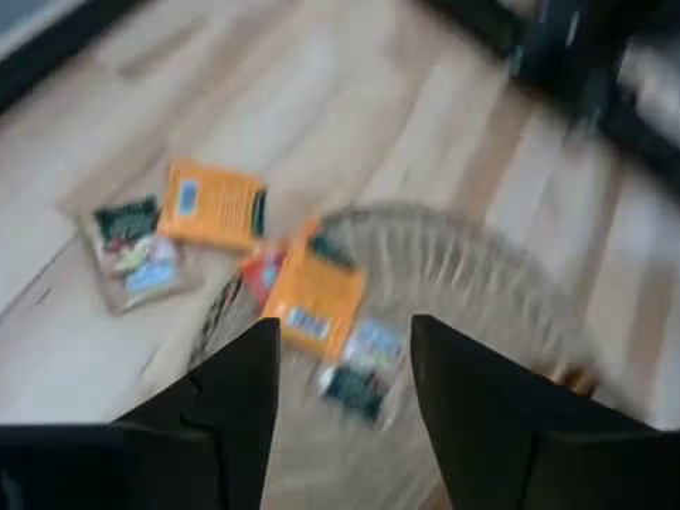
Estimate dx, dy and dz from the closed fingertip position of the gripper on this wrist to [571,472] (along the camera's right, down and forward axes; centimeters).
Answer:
(2.4, 0.5, -5.6)

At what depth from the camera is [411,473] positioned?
0.329 metres

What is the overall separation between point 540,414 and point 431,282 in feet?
1.078

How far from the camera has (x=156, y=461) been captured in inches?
1.51

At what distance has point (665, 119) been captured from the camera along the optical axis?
1.935 feet

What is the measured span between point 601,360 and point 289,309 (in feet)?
0.996

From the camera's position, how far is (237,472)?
0.216 ft

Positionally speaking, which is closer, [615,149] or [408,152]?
[408,152]

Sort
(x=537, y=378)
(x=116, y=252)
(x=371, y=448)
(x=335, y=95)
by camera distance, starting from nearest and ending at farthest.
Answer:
(x=537, y=378) < (x=116, y=252) < (x=371, y=448) < (x=335, y=95)

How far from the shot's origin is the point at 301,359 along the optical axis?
0.324 m

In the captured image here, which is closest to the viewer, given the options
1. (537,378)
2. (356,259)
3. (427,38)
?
(537,378)

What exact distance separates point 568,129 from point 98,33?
0.481 metres

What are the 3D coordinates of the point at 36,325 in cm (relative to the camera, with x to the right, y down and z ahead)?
(-18.9, 4.4, 27.1)

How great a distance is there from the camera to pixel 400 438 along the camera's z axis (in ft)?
1.095

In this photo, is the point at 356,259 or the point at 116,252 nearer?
the point at 116,252

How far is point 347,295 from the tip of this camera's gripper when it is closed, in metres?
0.236

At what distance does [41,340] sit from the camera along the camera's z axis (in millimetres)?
269

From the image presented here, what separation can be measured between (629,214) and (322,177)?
1.163 feet

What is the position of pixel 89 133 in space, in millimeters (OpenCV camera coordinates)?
(-183, -89, 323)

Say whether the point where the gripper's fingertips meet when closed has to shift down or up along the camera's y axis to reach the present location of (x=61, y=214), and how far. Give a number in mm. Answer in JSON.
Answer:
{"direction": "up", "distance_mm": 48}

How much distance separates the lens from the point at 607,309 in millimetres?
460

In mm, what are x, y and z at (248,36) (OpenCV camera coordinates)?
(-82, -197, 408)

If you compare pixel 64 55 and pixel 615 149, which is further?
pixel 615 149

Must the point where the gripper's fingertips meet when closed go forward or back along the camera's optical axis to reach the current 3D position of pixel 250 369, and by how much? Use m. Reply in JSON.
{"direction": "back", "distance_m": 0.034}

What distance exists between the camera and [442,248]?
1.323ft

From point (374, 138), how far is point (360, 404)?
9.17 inches

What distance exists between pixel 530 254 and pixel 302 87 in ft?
0.863
